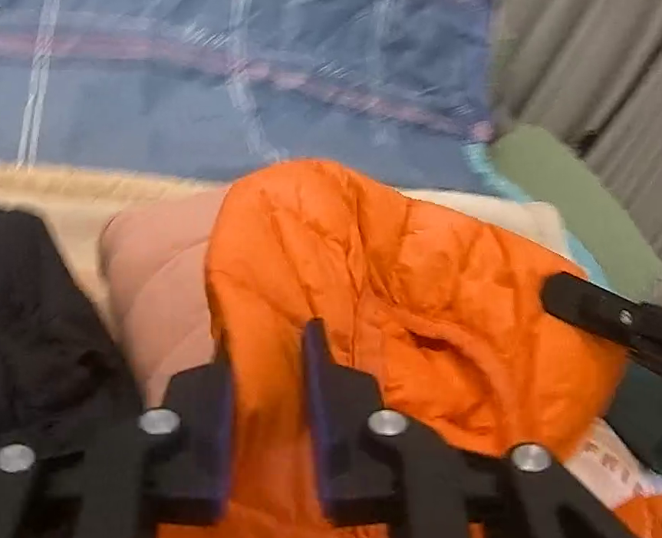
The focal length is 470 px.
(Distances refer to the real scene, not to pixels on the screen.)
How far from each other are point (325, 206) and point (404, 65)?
855mm

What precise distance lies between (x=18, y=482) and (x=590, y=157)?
4.377 feet

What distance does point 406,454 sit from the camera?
8.3 cm

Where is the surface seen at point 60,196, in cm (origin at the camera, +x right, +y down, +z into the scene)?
(-26.2, -6.6, 40.3)

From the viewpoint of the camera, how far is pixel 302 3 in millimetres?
748

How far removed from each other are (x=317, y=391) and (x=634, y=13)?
136.8 cm

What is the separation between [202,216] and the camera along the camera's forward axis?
0.322 meters

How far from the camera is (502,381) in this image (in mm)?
176

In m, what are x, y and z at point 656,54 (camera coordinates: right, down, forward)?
(0.868, -0.512, 0.914)

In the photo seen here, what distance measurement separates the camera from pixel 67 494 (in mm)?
70

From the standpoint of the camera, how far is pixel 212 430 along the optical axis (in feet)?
0.282

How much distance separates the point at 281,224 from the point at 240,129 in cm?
56.0

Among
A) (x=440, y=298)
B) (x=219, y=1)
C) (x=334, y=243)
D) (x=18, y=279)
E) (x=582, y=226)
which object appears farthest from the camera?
(x=582, y=226)

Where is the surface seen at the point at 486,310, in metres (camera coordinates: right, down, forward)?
(0.067, 0.019, 0.194)

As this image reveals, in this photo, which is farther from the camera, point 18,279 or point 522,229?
point 522,229

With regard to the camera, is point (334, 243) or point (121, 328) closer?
point (334, 243)

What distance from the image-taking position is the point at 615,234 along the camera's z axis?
991mm

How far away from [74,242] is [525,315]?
0.357 metres

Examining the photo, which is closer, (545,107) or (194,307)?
(194,307)

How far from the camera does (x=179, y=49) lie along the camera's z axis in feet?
2.098

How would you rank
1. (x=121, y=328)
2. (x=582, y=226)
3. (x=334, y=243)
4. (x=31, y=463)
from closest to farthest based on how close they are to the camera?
1. (x=31, y=463)
2. (x=334, y=243)
3. (x=121, y=328)
4. (x=582, y=226)

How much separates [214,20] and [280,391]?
71.8 centimetres

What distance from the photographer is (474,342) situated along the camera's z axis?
0.186 metres
